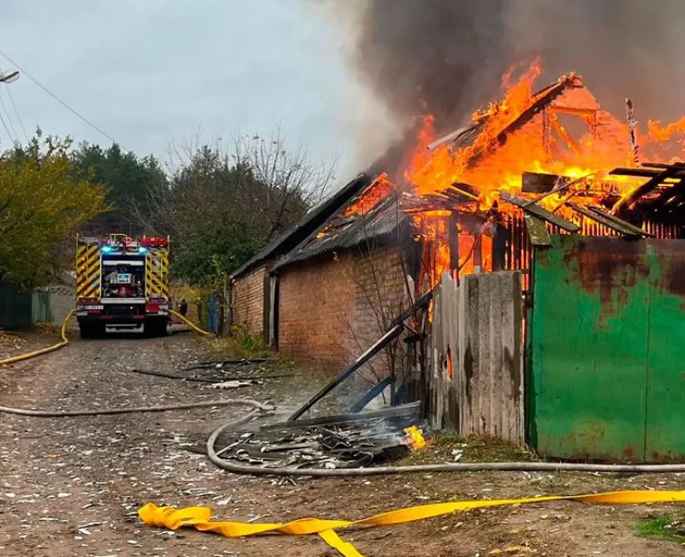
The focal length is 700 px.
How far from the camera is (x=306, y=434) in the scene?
741cm

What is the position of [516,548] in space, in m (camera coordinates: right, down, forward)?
(0.90, 1.40, 3.60)

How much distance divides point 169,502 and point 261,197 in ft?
87.4

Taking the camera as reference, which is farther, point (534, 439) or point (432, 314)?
point (432, 314)

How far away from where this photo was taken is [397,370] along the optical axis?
336 inches

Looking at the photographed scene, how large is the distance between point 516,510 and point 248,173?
29599 mm

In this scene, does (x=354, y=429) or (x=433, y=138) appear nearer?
(x=354, y=429)

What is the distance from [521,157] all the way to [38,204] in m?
15.4

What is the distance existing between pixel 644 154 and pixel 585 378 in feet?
16.5

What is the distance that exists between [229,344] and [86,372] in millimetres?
6122

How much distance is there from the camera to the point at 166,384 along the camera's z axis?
490 inches

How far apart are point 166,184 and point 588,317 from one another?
37.0 m

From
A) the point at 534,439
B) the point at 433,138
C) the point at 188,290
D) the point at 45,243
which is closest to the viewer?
the point at 534,439

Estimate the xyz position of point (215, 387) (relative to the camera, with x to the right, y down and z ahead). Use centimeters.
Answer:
(-218, 187, 1193)

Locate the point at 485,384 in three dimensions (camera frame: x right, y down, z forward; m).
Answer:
(1.23, 0.90, 5.95)

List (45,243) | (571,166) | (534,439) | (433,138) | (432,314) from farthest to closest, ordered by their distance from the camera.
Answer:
(45,243) > (433,138) > (571,166) > (432,314) > (534,439)

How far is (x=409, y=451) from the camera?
20.5 feet

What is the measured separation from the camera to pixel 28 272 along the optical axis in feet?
70.3

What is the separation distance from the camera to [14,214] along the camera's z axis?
19391 mm

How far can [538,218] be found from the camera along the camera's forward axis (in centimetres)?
584

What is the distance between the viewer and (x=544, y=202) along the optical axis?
22.7ft

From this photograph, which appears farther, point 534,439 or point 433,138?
point 433,138

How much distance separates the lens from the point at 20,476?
6316 mm
